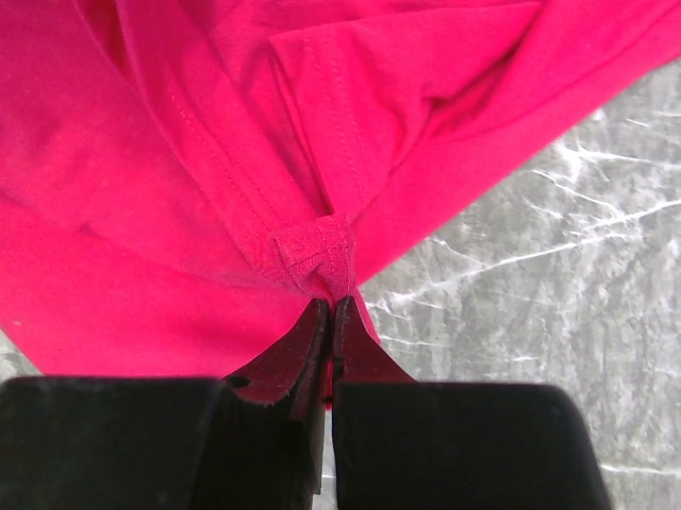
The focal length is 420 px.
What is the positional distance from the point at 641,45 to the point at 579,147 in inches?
1.99

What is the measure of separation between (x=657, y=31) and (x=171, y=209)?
0.233 m

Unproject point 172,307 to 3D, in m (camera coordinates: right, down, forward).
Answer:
(-0.082, 0.025, 0.193)

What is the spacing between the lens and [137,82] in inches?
6.09

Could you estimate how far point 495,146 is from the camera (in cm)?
19.2

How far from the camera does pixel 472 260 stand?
228 millimetres

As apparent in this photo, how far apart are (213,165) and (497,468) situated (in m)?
0.155

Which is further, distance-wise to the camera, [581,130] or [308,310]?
[581,130]

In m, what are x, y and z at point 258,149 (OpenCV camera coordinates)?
(-0.036, -0.041, 0.165)

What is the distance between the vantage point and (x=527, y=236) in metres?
0.228

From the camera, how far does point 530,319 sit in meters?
0.243

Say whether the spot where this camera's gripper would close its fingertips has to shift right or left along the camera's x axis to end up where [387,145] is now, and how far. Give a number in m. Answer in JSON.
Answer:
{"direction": "right", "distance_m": 0.022}

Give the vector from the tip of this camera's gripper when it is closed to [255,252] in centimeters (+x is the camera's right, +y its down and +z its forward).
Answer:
(-3.0, -1.9, 0.9)

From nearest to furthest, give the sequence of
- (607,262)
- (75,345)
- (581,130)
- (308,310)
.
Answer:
(308,310), (75,345), (581,130), (607,262)

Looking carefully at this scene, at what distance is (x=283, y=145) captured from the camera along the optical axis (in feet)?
0.582

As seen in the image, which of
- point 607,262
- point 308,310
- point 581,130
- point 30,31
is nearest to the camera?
point 308,310

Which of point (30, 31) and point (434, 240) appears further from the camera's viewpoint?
point (434, 240)

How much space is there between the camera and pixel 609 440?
27.8 centimetres

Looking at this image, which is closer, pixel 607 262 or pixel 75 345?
pixel 75 345

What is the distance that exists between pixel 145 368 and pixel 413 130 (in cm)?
16.7

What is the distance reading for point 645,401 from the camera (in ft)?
0.894

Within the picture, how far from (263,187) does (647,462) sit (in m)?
0.322

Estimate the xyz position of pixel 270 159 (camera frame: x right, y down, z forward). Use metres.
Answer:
(-0.031, -0.037, 0.165)

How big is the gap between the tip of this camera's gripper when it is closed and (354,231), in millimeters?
57

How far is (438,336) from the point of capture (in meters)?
0.238

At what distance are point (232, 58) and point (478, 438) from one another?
6.86 inches

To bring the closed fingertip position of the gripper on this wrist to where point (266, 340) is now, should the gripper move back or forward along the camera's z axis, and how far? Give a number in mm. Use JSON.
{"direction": "forward", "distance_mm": 54}
